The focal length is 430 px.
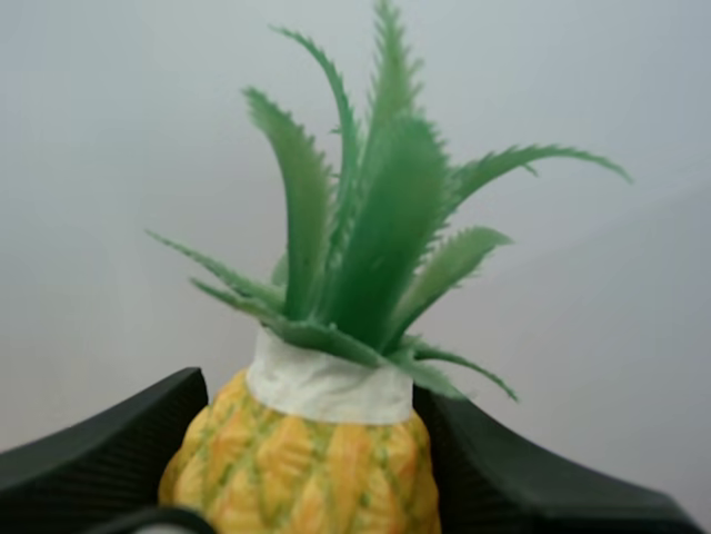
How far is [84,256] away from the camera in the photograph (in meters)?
0.353

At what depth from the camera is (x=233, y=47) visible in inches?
10.13

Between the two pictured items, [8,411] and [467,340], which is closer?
[467,340]

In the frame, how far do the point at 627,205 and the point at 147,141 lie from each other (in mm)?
316

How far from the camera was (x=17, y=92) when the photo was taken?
0.295 meters

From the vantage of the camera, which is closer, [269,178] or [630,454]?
[269,178]

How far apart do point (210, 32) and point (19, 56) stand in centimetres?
13.8

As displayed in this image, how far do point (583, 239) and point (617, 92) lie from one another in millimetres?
88

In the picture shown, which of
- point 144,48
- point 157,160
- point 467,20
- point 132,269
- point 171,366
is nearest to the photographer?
point 467,20

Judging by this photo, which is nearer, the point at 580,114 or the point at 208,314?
the point at 580,114

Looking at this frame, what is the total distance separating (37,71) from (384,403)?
13.26 inches

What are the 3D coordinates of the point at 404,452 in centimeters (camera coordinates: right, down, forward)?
(0.9, 3.4, 8.2)

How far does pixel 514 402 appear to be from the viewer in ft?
1.138

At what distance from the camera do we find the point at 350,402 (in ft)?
0.269

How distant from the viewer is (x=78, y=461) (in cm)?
6.9

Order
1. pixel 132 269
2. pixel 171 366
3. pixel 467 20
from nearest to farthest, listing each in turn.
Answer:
pixel 467 20, pixel 132 269, pixel 171 366

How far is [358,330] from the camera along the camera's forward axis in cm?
8.4

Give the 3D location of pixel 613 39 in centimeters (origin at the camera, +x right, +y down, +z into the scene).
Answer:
(13.3, -12.1, 22.2)

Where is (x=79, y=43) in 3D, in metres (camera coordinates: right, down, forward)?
(-0.177, -0.145, 0.271)

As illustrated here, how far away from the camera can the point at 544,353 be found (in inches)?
12.61

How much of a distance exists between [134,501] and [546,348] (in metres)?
0.297

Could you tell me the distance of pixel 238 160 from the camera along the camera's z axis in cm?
29.1

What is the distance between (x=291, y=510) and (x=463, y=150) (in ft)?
0.770
